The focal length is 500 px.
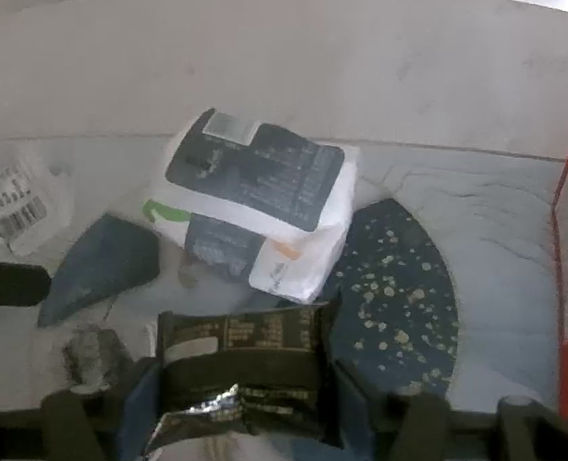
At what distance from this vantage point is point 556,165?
320 mm

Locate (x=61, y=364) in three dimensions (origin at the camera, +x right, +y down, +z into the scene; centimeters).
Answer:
(-12.6, 7.7, 26.4)

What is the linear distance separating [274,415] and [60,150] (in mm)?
353

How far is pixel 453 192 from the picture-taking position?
0.316m

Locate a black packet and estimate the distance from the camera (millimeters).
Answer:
(240, 357), 121 millimeters

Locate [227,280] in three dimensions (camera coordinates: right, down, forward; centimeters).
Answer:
(-3.3, 2.9, 29.4)

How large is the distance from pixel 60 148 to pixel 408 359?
323 mm

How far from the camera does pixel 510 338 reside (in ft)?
0.812

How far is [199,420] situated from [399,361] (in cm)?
15.2

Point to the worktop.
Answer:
(329,58)

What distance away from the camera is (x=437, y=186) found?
0.320 m

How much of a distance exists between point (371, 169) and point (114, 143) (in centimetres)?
20.4

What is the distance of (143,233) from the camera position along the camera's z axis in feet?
1.062

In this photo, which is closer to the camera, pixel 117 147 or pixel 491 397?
pixel 491 397

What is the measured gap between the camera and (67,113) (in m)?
0.432

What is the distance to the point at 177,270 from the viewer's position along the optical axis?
0.991 feet

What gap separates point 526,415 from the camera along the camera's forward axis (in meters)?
0.079
